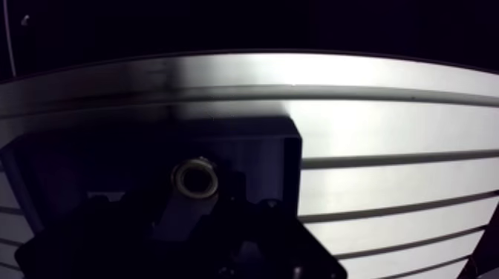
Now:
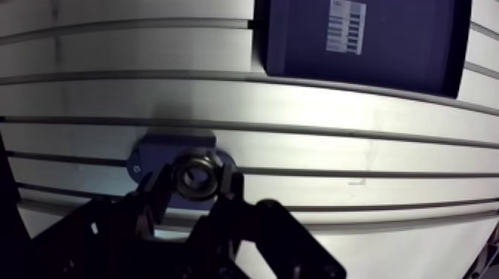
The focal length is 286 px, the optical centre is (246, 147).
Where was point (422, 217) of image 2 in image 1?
out of view
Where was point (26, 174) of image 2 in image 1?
out of view
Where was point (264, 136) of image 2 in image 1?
out of view
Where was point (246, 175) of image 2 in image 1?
out of view
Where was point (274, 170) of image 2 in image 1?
out of view
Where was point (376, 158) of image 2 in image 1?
out of view
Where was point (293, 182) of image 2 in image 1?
out of view
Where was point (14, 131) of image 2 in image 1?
out of view
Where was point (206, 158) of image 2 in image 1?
moved
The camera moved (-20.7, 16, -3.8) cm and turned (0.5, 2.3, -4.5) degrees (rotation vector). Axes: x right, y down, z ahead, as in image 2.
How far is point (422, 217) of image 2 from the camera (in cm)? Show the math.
In image 1: out of view, so can't triangulate
Estimated depth ≈ 34.9 cm
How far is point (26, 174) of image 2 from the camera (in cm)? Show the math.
In image 1: out of view, so can't triangulate
Estimated depth ≈ 30.1 cm
